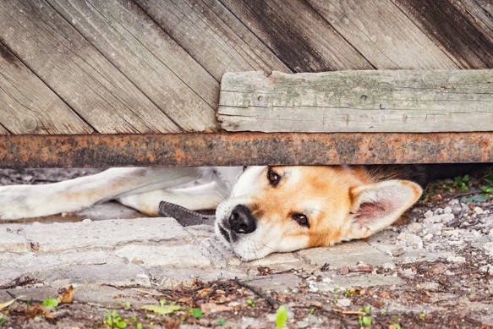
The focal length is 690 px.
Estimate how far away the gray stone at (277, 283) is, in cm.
374.8
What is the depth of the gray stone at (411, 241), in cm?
451.6
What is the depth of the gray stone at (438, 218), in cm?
487.5
